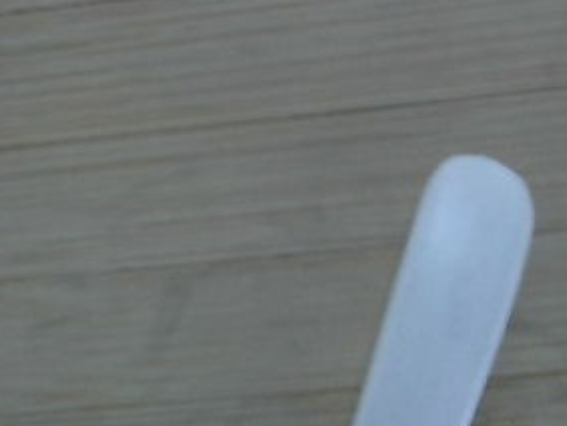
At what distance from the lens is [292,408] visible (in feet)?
0.51

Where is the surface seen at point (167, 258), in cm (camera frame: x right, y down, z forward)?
(-1.9, 0.7, 15.6)

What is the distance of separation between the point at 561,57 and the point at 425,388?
0.184 ft

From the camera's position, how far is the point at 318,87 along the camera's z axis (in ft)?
0.49

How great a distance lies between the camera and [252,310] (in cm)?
15.5

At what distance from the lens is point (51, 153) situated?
0.15 metres

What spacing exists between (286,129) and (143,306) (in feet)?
0.12

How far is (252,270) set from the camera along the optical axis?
15.5cm

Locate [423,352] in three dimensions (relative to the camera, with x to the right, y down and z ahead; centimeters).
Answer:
(2.0, 2.0, 14.0)

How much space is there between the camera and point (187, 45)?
0.498 feet

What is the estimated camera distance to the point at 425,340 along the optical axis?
14.0 cm

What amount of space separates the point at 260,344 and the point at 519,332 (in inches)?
1.65

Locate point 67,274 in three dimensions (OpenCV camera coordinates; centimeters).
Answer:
(-3.7, 1.0, 15.7)

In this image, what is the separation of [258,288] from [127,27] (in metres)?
0.05

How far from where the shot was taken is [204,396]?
157 mm

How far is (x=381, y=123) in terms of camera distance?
151mm
